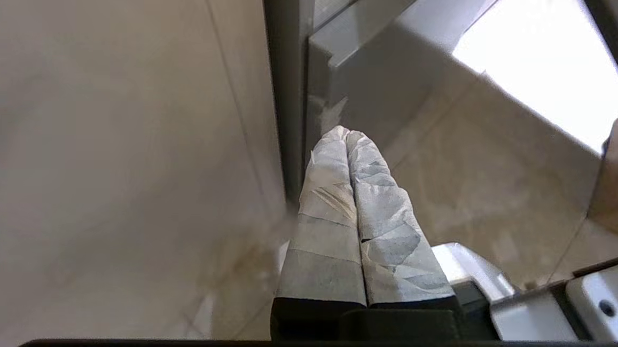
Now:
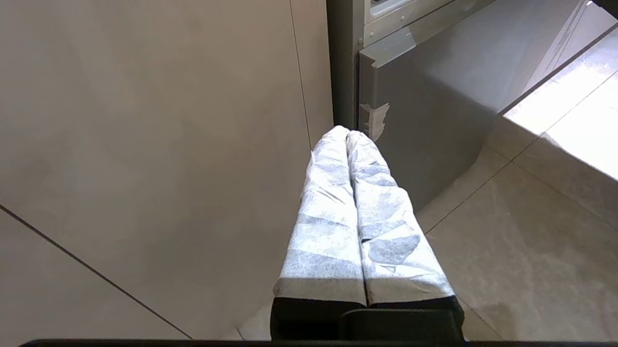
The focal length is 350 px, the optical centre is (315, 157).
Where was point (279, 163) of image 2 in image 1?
[212, 172]
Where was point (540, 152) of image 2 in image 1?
[480, 93]
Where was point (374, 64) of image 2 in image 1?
[331, 62]
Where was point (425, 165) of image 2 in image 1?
[376, 131]
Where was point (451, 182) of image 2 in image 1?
[397, 133]
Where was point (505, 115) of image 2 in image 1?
[453, 51]
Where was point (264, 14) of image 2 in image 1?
[165, 10]
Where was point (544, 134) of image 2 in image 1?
[484, 72]
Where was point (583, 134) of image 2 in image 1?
[520, 71]
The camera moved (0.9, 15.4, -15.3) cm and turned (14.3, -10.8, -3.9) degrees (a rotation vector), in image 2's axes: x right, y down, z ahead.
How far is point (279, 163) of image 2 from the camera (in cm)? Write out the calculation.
Same point in image 1: (212, 172)
Lens distortion: small
Corrected for the turn = (212, 172) rotated by (-14.3, 10.8, 3.9) degrees = (275, 255)
Parallax in y = 255 − 163 = 92 px
Pixels from centre = 255 − 157 = 98 px
Depth = (focal length × move down − pixels from centre × move ahead) ÷ parallax = (350 × 15.4 − 98 × (-15.3)) ÷ 92 = (5390 − (-1499.4)) ÷ 92 = 6889.4 ÷ 92 = 74.9 cm
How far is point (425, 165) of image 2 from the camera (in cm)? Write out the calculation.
Same point in image 1: (376, 131)
Lens distortion: small
Corrected for the turn = (376, 131) rotated by (-14.3, 10.8, 3.9) degrees = (448, 227)
Parallax in y = 227 − 165 = 62 px
Pixels from centre = 227 − 157 = 70 px
Depth = (focal length × move down − pixels from centre × move ahead) ÷ parallax = (350 × 15.4 − 70 × (-15.3)) ÷ 62 = (5390 − (-1071)) ÷ 62 = 6461 ÷ 62 = 104.2 cm
